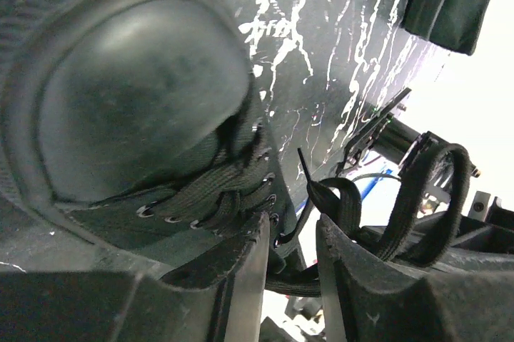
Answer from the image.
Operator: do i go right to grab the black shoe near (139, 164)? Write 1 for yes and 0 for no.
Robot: 0
